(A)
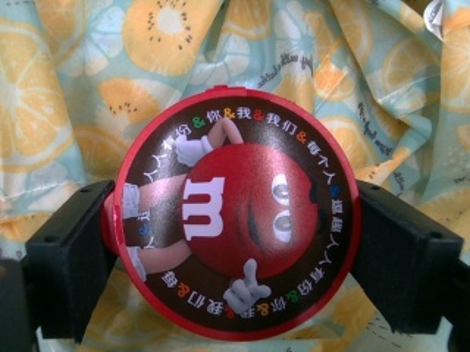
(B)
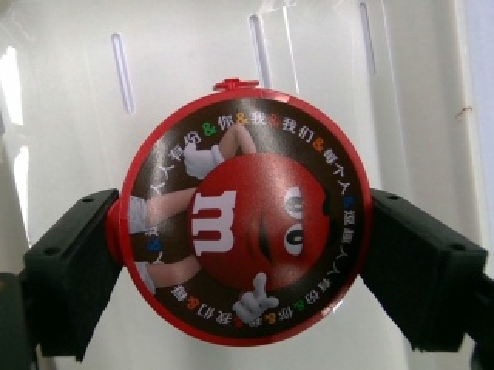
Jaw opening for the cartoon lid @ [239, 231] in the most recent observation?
around 2.2 inches
